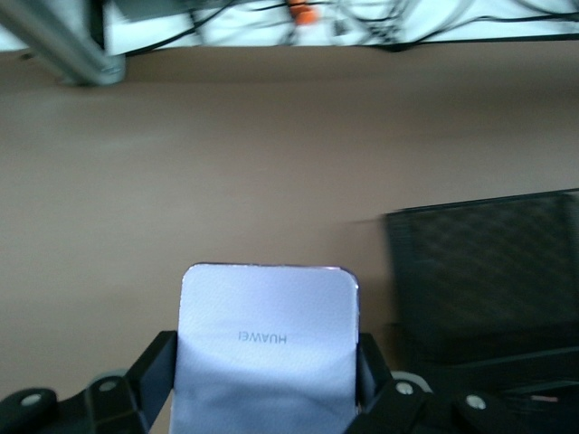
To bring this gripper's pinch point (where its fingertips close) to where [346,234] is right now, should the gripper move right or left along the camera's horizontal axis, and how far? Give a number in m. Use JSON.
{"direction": "right", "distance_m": 0.079}

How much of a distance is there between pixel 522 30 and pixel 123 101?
0.535m

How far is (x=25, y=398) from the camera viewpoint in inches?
4.00

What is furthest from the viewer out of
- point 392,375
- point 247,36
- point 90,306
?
point 247,36

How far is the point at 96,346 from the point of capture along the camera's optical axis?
0.423 m

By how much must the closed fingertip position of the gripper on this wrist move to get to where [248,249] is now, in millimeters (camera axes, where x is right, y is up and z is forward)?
(-43, 22, 271)

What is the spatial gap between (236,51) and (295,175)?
183mm

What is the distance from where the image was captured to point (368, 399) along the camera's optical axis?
4.90 inches

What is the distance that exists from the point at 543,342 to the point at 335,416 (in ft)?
1.401

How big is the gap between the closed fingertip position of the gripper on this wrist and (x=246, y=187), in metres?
0.298

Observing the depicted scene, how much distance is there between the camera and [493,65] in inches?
18.14

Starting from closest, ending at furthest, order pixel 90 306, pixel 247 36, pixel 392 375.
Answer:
pixel 392 375 → pixel 90 306 → pixel 247 36

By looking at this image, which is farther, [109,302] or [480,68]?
[480,68]

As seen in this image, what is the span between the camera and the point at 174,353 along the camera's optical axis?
147 millimetres

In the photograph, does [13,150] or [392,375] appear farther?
[13,150]

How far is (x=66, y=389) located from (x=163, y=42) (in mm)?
450

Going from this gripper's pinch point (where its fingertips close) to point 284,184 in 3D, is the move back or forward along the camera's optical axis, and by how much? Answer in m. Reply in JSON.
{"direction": "forward", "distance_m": 0.279}

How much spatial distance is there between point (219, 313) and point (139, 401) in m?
0.043

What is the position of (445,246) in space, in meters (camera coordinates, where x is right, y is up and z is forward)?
(0.192, -0.035, 0.437)

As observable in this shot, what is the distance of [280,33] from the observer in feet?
1.498

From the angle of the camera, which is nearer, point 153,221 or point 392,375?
point 392,375

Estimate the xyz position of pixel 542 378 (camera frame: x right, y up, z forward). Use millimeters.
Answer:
(306, -196, 424)

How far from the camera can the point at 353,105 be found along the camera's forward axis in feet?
1.486

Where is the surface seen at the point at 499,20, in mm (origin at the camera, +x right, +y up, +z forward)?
(278, 265, 464)

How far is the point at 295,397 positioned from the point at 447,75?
46.2 centimetres

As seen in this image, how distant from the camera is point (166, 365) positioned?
0.138m

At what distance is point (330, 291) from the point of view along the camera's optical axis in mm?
144
